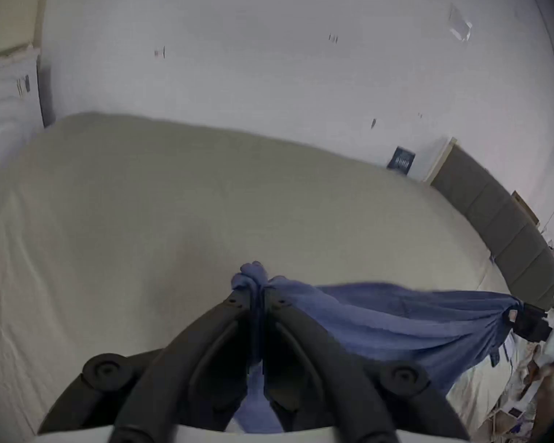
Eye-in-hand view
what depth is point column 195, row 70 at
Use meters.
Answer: 0.600
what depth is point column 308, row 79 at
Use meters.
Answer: 0.696
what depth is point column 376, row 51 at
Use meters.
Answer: 0.612
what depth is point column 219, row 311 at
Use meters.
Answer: 0.086
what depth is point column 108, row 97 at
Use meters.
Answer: 0.573
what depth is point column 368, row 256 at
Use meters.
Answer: 0.460
